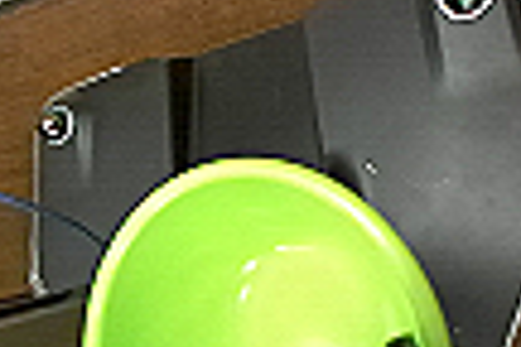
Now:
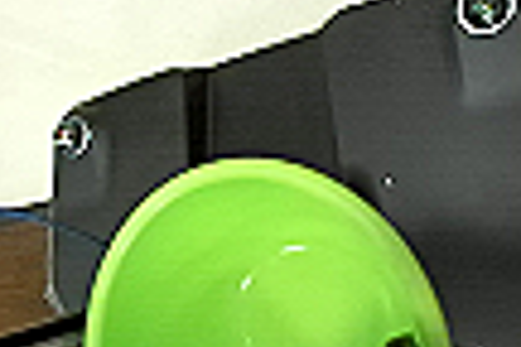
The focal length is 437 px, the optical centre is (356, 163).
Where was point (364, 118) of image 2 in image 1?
[346, 104]
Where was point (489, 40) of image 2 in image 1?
[469, 26]
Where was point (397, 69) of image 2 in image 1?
[379, 55]
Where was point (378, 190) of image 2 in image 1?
[359, 175]
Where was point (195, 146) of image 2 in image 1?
[180, 132]
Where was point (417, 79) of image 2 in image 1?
[398, 65]
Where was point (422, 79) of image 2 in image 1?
[403, 65]
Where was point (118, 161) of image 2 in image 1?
[102, 150]
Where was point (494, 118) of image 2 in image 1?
[473, 102]
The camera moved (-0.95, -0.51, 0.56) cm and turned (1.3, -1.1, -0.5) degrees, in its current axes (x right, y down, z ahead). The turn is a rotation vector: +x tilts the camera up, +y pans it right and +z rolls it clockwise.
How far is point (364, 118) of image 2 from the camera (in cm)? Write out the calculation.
In image 1: (346, 104)
Lens distortion: small
With the camera's turn undone = (346, 104) rotated by (-1.3, 1.1, 0.5) degrees = (355, 114)
Disparity in x = 355 - 364 = -9 px, too small to triangulate
Depth ~ 44.5 cm
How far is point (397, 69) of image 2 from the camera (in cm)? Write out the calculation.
In image 1: (379, 55)
Lens distortion: small
With the camera's turn undone = (379, 55) rotated by (-1.3, 1.1, 0.5) degrees = (388, 66)
Disparity in x = 388 - 397 = -9 px, too small to triangulate
Depth ~ 44.2 cm
